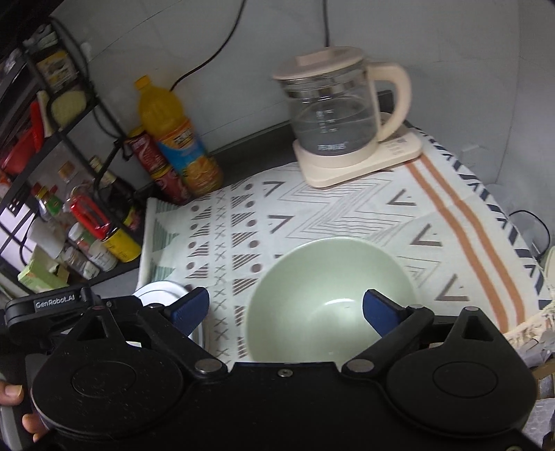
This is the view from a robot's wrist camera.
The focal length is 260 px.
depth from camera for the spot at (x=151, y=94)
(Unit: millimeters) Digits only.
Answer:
362
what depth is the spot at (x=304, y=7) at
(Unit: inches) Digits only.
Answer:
13.6
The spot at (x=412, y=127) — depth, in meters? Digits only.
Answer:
0.460
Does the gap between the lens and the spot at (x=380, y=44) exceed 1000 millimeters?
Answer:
no
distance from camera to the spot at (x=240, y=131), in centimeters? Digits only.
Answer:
53.0
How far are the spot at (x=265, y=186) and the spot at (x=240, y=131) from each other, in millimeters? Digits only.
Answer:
156
